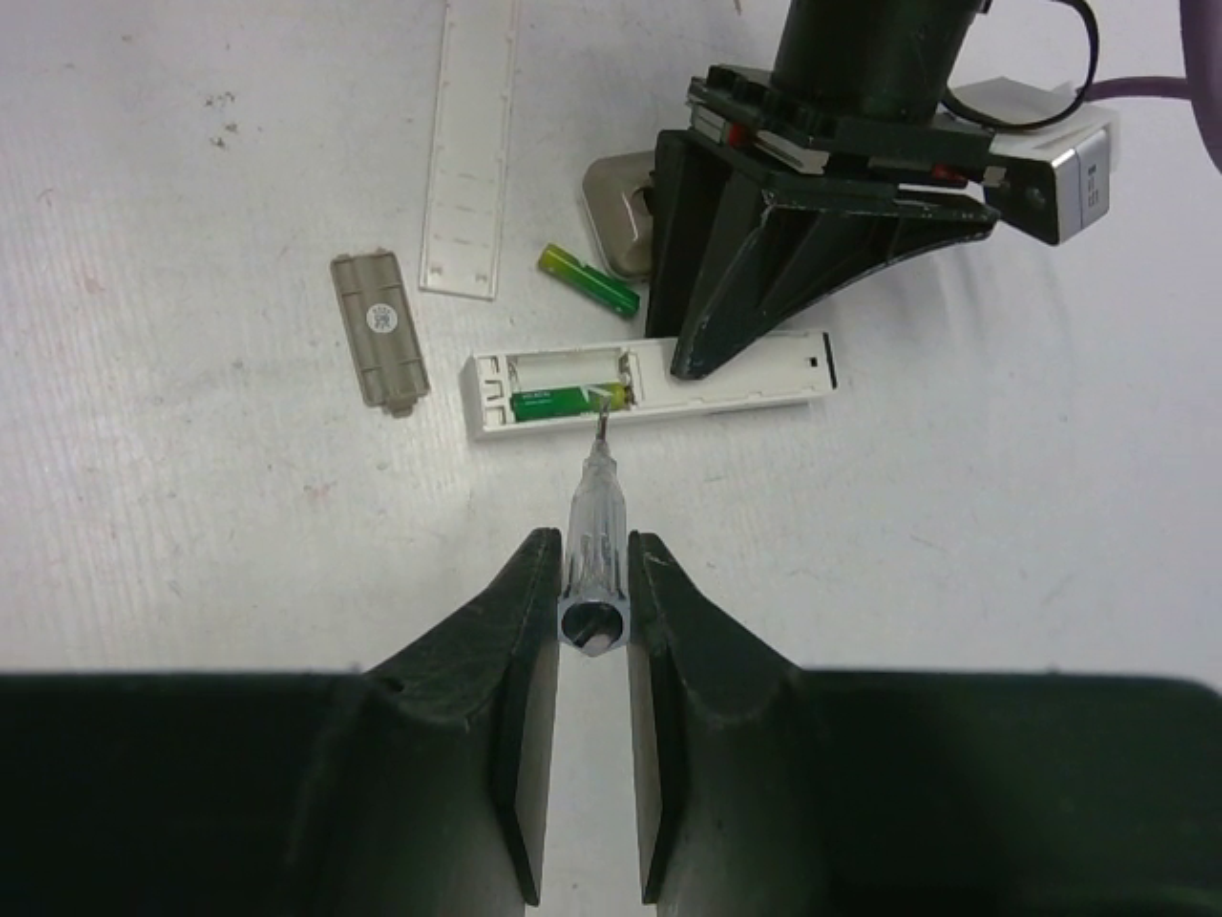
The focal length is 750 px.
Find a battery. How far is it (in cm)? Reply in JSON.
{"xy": [583, 400], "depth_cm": 27.5}
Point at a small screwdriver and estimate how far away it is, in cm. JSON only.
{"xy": [592, 610], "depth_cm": 12.6}
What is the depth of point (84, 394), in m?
0.244
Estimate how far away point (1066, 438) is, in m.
0.378
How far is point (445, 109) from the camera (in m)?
0.296
